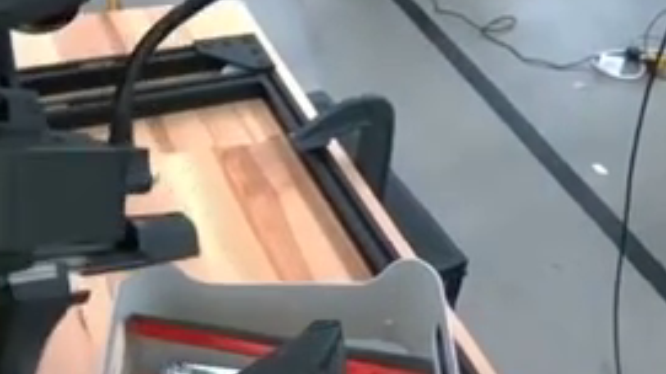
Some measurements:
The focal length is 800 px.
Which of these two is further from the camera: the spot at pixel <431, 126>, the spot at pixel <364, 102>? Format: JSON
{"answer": "spot at pixel <431, 126>"}
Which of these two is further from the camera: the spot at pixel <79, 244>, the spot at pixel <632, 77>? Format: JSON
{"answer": "spot at pixel <632, 77>"}
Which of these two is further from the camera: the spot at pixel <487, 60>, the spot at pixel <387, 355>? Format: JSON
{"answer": "spot at pixel <487, 60>"}
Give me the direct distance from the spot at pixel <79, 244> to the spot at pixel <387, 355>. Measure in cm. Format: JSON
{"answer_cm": 25.9}
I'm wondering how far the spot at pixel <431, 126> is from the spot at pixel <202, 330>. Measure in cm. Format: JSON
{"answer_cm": 176.6}
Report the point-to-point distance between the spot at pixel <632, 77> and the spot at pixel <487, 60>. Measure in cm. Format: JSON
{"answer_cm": 48.0}
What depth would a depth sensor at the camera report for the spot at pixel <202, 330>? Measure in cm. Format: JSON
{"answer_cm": 49.4}
